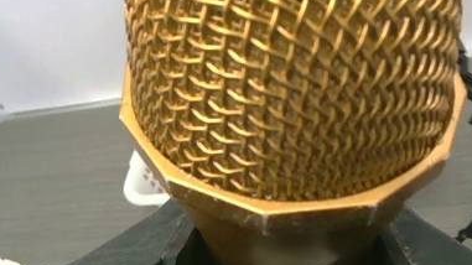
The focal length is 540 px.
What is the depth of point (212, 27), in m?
0.064
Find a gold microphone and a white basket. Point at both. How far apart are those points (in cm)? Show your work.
Gold microphone: at (294, 98), depth ≈ 6.7 cm
White basket: at (144, 192), depth ≈ 62.8 cm
Offset in the image plane ≈ 20.3 cm
Depth offset = 62.8 - 6.7 = 56.1 cm
Distance = √(offset in the image plane² + depth offset²) = √(20.3² + 56.1²) = 59.7 cm
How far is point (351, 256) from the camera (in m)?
0.091
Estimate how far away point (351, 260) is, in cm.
9.3
